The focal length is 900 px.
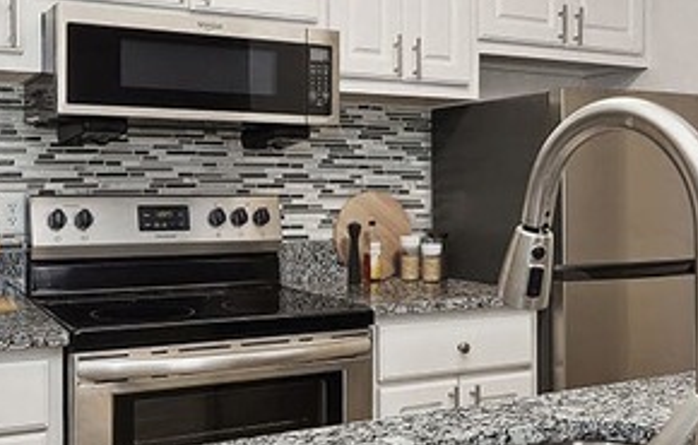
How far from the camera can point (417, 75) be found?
2.97 m

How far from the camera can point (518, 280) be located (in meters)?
0.79

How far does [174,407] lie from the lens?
87.7 inches

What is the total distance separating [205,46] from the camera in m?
2.54

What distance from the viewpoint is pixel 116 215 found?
109 inches

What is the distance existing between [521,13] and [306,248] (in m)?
1.12

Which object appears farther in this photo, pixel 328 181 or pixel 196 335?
pixel 328 181

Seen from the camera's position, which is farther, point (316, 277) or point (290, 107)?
point (316, 277)

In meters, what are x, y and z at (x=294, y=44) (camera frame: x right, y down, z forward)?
(-0.16, -0.53, 2.66)

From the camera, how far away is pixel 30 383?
2.10m

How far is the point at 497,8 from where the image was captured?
3111mm

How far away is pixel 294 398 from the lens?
2399 mm

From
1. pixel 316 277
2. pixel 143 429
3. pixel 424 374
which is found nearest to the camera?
pixel 143 429

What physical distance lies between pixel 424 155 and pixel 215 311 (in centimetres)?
132

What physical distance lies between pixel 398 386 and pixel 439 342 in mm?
184

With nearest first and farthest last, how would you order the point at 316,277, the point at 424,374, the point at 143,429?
the point at 143,429 → the point at 424,374 → the point at 316,277

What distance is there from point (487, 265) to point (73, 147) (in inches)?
56.6

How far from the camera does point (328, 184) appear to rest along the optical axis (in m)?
3.25

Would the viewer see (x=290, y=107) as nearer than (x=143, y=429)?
No

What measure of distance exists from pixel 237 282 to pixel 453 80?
997 millimetres

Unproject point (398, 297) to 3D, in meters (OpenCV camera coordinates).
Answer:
(0.15, 0.23, 2.78)

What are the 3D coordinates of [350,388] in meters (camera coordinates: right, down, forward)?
(0.00, 0.46, 2.49)

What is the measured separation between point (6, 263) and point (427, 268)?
141 cm
